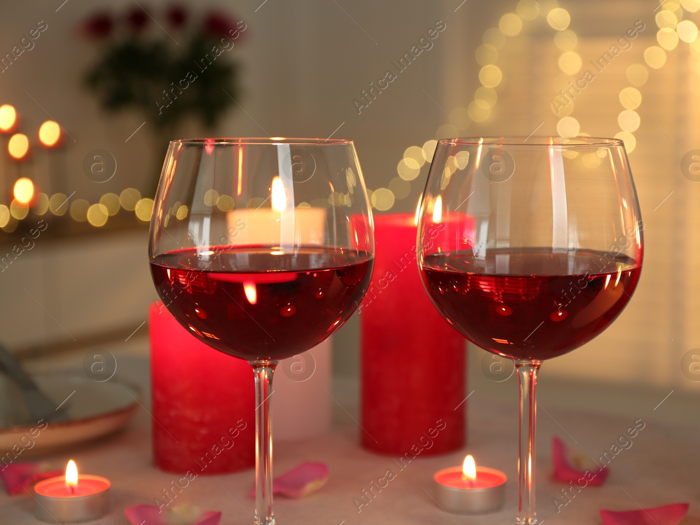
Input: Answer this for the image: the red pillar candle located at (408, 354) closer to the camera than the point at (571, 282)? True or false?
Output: False.
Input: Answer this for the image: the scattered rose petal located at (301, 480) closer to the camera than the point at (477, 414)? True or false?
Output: True.
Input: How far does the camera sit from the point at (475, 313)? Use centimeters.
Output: 62.5 cm.
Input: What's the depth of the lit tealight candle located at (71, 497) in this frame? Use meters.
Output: 0.653 m.
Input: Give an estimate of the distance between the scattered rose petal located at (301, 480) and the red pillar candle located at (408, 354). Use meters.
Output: 0.121 m.
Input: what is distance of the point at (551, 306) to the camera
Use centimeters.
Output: 61.3 cm.
